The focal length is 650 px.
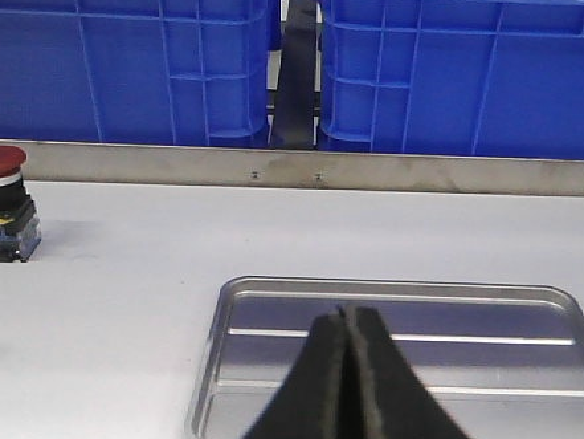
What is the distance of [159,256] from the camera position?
490mm

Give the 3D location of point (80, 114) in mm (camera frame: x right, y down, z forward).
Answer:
(-183, -91, 576)

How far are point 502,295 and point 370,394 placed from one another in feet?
1.260

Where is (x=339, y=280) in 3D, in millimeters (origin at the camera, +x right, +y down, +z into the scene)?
(33, 42, 454)

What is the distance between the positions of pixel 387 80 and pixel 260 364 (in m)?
0.271

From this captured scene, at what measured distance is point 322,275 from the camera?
0.472 meters

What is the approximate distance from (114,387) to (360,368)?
0.312 m

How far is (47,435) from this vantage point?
34.7cm

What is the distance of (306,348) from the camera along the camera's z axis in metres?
0.099

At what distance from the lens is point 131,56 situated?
539 mm

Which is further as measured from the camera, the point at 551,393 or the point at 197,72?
the point at 197,72

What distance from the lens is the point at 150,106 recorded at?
0.567 metres

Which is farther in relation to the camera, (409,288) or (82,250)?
(82,250)

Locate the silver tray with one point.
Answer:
(420, 372)

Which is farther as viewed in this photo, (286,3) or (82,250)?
(286,3)

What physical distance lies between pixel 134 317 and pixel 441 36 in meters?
0.315

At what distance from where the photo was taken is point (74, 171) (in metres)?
0.595

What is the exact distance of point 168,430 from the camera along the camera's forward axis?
0.349 m
